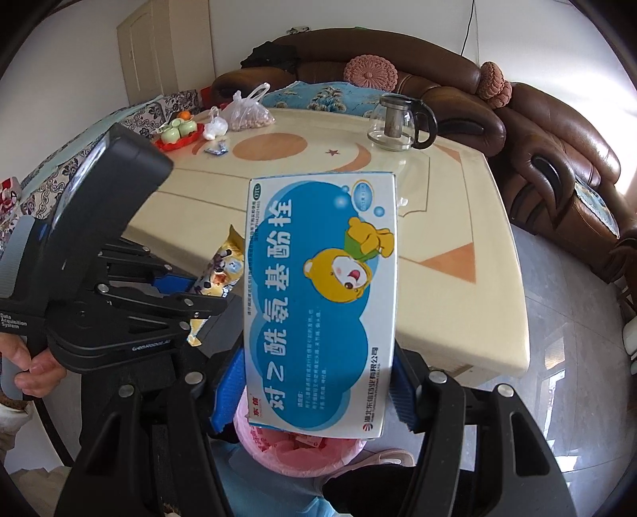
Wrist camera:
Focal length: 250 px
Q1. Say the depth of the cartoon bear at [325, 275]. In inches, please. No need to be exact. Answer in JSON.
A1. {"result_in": 3}

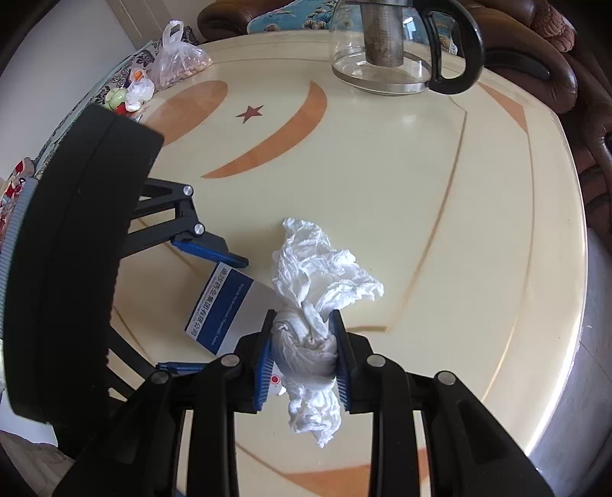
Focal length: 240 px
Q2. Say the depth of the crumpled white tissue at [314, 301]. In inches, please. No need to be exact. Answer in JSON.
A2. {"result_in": 5}

